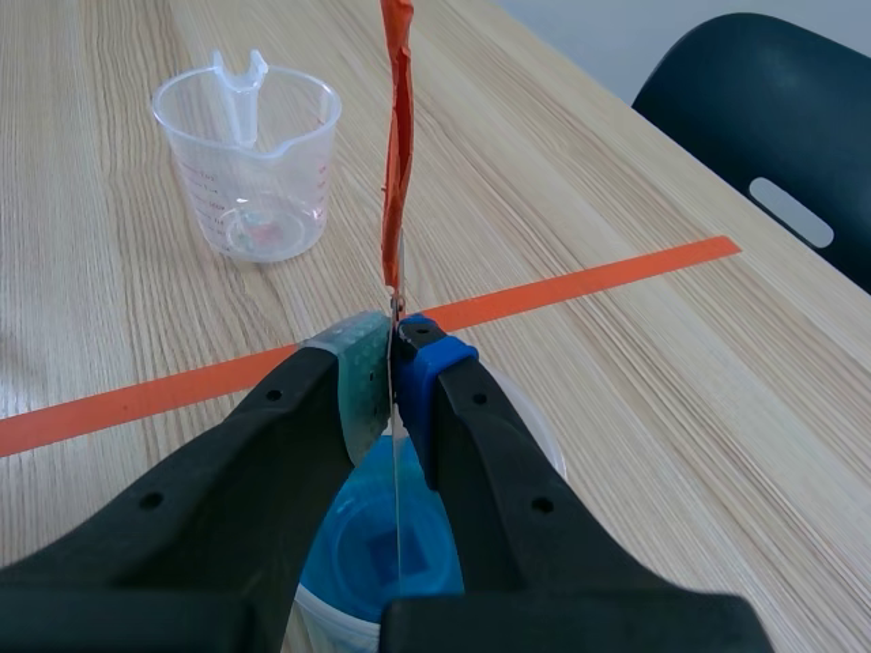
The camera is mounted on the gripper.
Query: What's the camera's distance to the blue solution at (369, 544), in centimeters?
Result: About 21.9 cm.
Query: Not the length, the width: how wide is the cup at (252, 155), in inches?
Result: Probably around 3.4 in.
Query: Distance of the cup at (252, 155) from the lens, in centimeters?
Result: The camera is 25.5 cm from the cup at (252, 155).
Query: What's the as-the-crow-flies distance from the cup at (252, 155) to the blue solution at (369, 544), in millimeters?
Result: 186 mm
